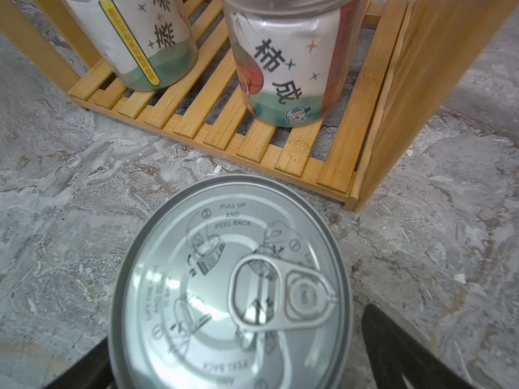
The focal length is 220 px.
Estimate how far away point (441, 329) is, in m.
0.124
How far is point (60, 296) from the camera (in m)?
0.159
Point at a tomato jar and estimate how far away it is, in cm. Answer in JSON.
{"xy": [293, 39], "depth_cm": 11.2}
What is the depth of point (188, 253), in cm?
7.8
